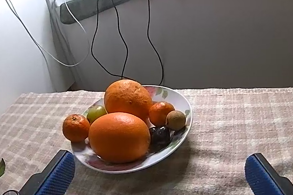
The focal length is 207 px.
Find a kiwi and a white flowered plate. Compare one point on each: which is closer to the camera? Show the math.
Kiwi: pixel (176, 119), depth ≈ 25.7 cm
White flowered plate: pixel (184, 101), depth ≈ 30.3 cm
Comparison: 25.7 < 30.3
Closer to the camera: kiwi
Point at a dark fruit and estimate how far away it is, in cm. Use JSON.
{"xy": [160, 134], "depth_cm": 25.2}
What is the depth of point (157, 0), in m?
0.562
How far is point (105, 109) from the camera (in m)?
0.310
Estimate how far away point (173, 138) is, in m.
0.258
